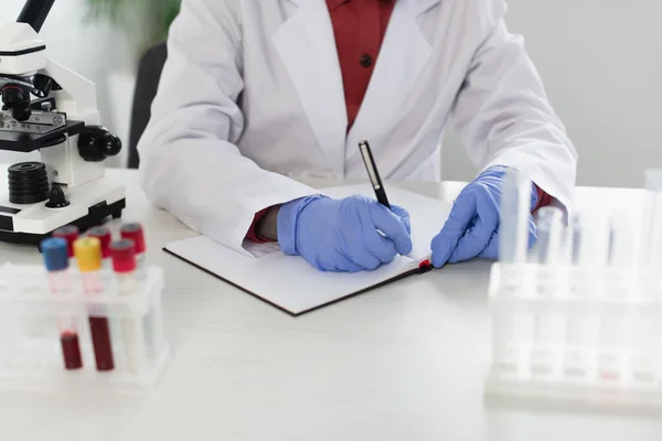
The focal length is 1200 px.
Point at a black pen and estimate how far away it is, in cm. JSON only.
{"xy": [373, 173], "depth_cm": 118.8}
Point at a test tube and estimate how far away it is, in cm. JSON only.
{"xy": [512, 268], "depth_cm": 96.5}
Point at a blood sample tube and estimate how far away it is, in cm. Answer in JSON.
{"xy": [95, 288], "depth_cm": 95.7}
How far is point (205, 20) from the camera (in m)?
1.444
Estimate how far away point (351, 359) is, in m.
1.016
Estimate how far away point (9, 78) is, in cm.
117.4
